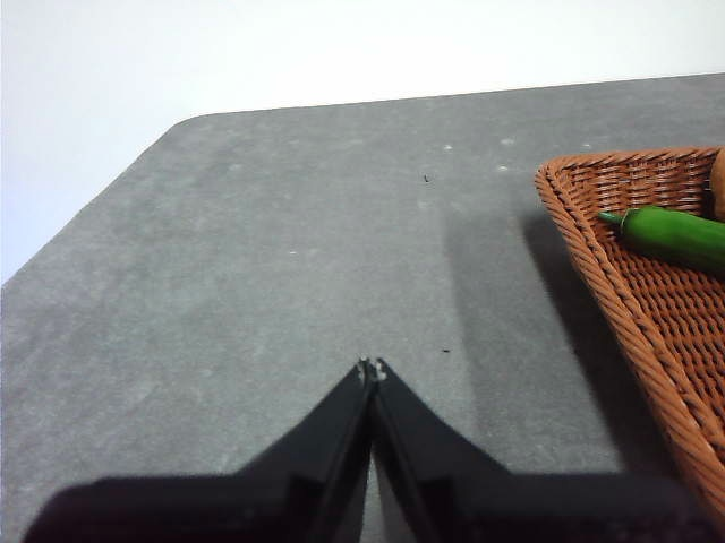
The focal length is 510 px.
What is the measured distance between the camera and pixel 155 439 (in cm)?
26.6

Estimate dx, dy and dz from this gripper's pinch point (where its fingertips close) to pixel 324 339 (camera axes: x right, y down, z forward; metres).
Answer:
(-0.030, 0.013, 0.196)

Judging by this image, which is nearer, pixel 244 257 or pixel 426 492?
pixel 426 492

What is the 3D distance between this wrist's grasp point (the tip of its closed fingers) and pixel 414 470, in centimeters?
4.4

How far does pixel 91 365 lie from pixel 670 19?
756 millimetres

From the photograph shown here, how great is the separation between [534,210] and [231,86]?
0.488 m

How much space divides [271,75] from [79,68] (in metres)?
0.266

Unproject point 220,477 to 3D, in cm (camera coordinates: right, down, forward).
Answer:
(-1.7, 2.3, 5.7)

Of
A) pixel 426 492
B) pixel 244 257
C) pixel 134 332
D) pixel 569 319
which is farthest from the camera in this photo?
pixel 244 257

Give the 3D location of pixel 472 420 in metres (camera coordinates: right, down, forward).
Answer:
(0.051, 0.075, 0.259)

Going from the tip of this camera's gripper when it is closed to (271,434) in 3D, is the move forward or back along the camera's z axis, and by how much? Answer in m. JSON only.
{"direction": "forward", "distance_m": 0.139}

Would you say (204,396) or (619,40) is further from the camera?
(619,40)

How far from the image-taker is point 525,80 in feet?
2.323

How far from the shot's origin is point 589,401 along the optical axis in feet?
0.862

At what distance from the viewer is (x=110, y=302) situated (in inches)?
14.61

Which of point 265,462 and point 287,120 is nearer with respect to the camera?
point 265,462

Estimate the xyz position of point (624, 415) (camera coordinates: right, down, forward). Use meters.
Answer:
(0.124, 0.071, 0.253)

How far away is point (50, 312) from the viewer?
0.368m

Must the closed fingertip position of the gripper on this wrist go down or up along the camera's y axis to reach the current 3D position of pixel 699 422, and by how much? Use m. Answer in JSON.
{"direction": "down", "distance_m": 0.022}

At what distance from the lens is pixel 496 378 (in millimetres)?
281

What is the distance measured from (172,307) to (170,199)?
18.8 centimetres

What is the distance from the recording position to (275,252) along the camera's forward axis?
409 millimetres

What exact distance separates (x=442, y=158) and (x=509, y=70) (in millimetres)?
251

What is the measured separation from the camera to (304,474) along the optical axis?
3.05 inches

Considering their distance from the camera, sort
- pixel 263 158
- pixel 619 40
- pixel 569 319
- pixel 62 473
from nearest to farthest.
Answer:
pixel 62 473 → pixel 569 319 → pixel 263 158 → pixel 619 40

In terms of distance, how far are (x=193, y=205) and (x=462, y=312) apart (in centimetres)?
29.8

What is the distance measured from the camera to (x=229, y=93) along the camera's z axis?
0.726 m
